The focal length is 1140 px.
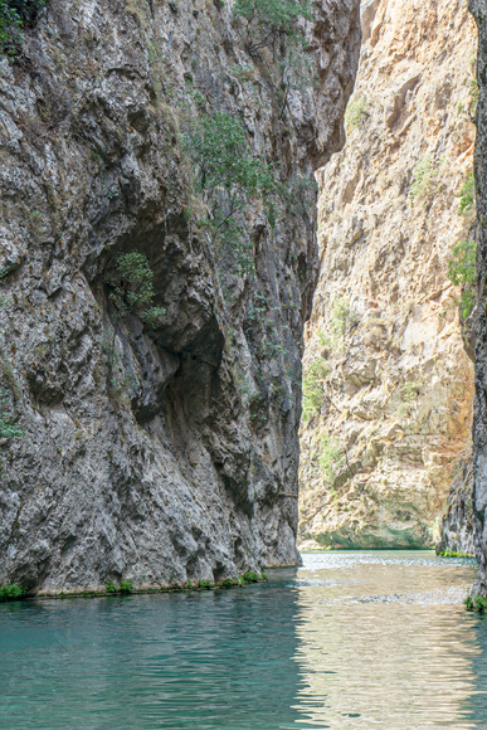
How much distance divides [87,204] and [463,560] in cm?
3655

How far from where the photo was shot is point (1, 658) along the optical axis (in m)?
13.2

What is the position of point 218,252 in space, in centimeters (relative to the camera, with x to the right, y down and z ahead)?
(-86, -388, 3917)

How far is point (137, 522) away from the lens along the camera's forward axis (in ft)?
95.6

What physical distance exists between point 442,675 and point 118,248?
2012 cm

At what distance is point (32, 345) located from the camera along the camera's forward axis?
2598 cm

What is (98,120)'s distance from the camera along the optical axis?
28731 mm

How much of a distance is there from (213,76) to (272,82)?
7.58 meters

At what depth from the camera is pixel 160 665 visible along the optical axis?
12883 millimetres

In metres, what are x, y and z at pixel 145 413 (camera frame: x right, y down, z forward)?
(-2.73, 1.35, 31.81)

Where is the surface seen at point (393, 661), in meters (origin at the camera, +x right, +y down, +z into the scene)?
(1.73, 3.43, 13.22)

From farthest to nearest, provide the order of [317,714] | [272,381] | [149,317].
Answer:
[272,381], [149,317], [317,714]

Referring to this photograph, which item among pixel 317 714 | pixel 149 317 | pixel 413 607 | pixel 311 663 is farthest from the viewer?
pixel 149 317

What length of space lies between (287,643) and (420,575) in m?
25.3

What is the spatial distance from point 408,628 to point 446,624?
1.03 metres

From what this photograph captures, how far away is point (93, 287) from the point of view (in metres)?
29.6

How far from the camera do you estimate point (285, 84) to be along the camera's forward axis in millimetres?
48576

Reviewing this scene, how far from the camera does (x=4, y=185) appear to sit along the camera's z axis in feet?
84.1

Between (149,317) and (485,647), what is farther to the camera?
(149,317)

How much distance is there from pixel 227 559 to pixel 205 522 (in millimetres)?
1412

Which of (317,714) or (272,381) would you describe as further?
(272,381)

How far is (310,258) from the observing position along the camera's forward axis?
181 feet

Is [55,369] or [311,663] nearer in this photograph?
[311,663]
